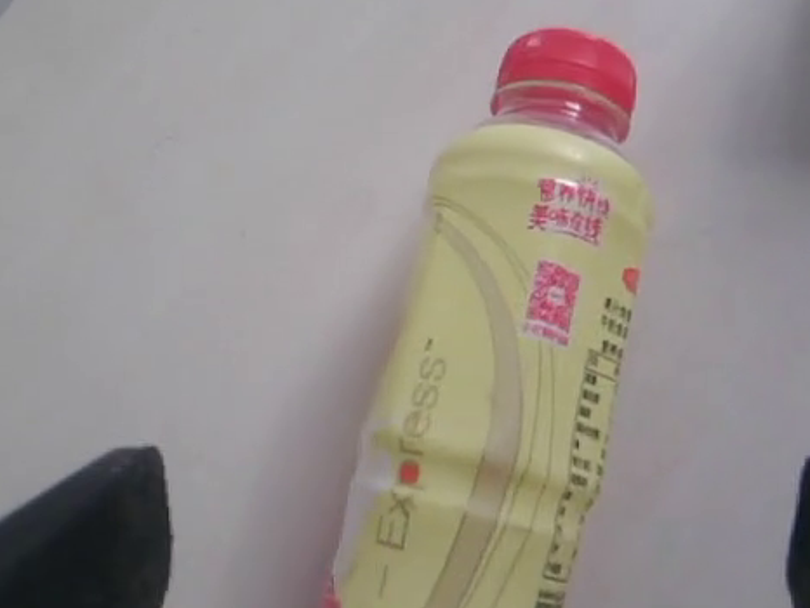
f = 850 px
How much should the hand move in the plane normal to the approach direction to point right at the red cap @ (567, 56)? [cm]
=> Right 2.1 cm and up 4.9 cm.
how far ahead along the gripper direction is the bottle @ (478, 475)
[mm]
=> 62 mm.
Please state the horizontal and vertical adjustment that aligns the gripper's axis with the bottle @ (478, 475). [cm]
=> Left 0.2 cm and down 3.4 cm.
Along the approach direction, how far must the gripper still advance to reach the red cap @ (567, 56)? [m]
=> 0.138 m.
